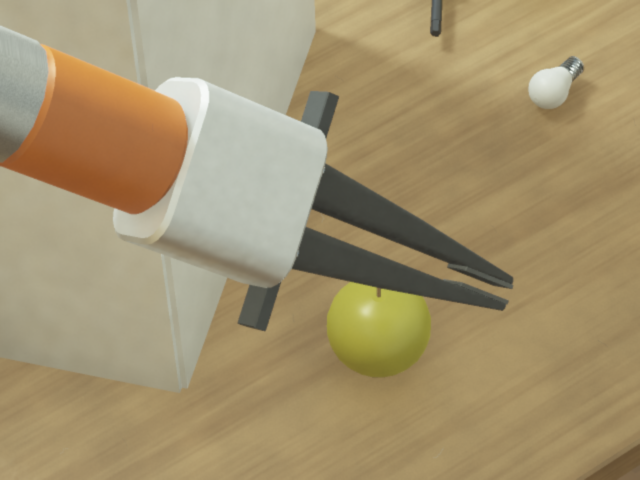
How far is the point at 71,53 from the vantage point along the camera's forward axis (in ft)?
3.17

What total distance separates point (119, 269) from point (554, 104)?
35.1 centimetres

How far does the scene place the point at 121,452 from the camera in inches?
45.42

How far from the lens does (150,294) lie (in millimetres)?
1108

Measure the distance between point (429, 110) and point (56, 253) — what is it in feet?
1.06

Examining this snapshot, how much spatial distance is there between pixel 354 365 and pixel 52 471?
0.18 meters

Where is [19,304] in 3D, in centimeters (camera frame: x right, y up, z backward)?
(-17.4, -3.7, -114.9)

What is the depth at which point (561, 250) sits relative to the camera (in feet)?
4.07

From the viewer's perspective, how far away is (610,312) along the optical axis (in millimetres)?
1209

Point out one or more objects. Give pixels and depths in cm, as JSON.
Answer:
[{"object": "bulb", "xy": [554, 83], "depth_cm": 129.7}]

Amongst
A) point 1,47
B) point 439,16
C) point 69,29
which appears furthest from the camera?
point 439,16

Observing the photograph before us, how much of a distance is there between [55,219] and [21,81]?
390 millimetres

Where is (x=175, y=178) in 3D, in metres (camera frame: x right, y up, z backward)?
(-0.053, 0.023, -0.732)

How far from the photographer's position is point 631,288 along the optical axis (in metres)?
1.22

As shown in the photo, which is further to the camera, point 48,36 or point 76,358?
point 76,358

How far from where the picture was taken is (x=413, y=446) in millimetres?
1152

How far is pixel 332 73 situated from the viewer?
1341 millimetres
